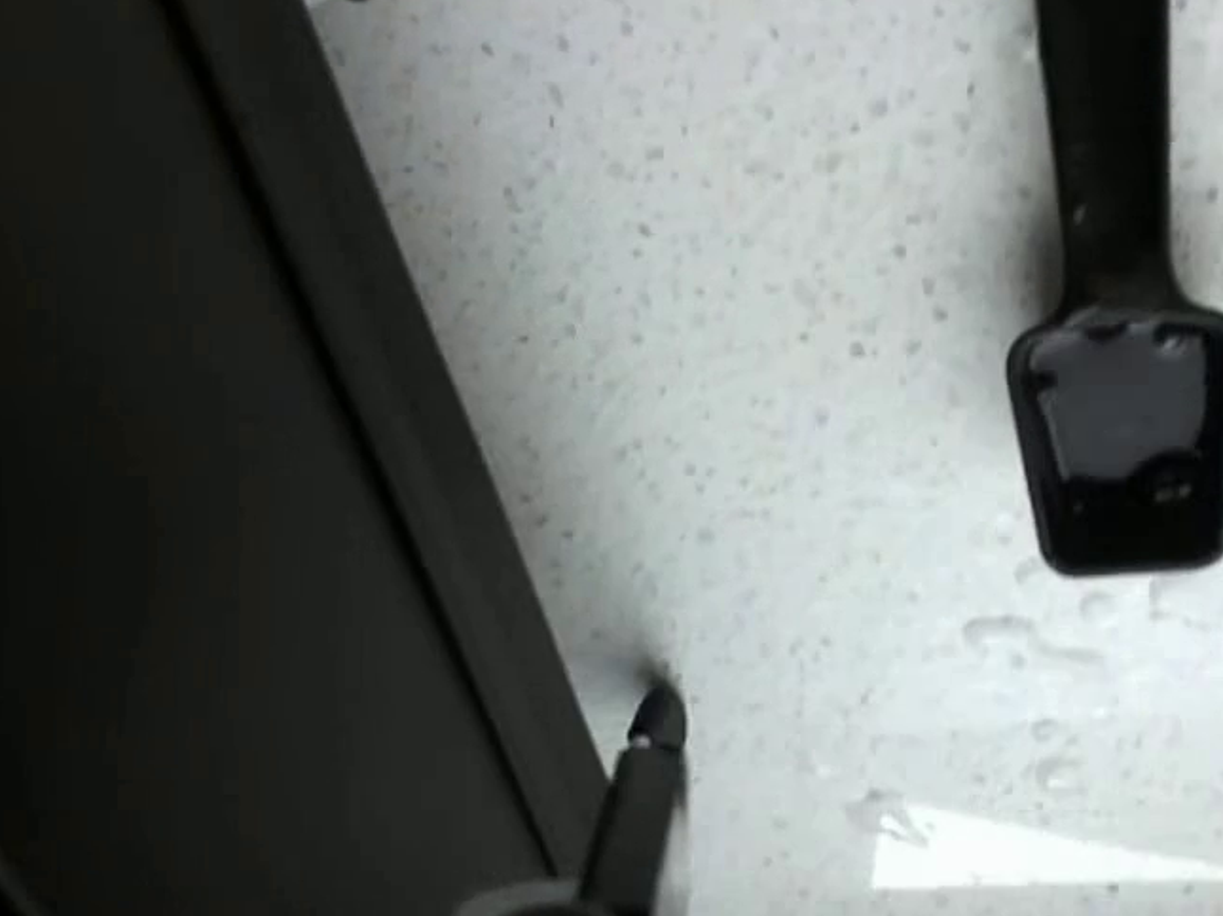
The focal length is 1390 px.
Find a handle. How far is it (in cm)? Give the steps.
Pixel: (1127, 42)
Edge pixels: (1050, 134), (1168, 130)
Size in the image = sqrt((1168 - 1050)^2 + (134 - 130)^2) = 118 px
Actual size ≈ 2.0 cm
Distance = focal length * actual size / size in the image = 1390 * 2.0 / 118 = 23.6 cm
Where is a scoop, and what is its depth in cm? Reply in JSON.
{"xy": [1127, 370], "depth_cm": 26.6}
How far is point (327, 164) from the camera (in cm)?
21.5
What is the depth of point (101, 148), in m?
0.170
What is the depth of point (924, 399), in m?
0.301
